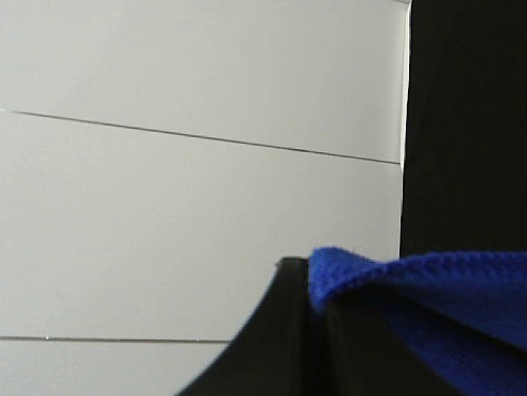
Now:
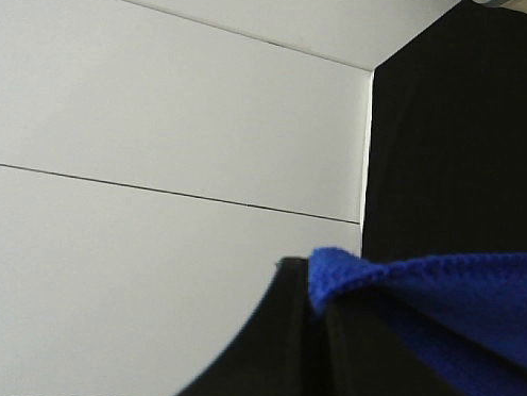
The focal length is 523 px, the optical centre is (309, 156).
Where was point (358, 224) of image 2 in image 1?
[399, 164]
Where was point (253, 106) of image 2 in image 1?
[284, 46]
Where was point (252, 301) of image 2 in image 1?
[291, 243]
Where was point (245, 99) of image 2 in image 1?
[276, 39]
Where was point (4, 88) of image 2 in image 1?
[34, 37]
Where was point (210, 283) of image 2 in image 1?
[250, 226]
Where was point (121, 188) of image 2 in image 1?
[157, 135]
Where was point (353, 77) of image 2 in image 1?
[388, 10]
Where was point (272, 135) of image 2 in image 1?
[305, 76]
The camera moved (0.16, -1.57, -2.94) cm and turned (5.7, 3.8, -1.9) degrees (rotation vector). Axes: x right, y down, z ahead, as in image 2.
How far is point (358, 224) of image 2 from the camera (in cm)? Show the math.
In image 1: (399, 164)
Lens distortion: small
Corrected for the turn = (399, 164) rotated by (-5.7, -3.8, 1.9) degrees = (363, 218)
Shift in y = 218 - 224 = -6 px, too small to triangulate
Depth by eye ≈ 126.6 cm
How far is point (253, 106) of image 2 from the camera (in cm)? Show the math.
In image 1: (284, 46)
Lens distortion: small
Corrected for the turn = (284, 46) rotated by (-5.7, -3.8, 1.9) degrees = (252, 98)
Shift in y = 98 - 106 = -8 px, too small to triangulate
Depth by eye ≈ 122.5 cm
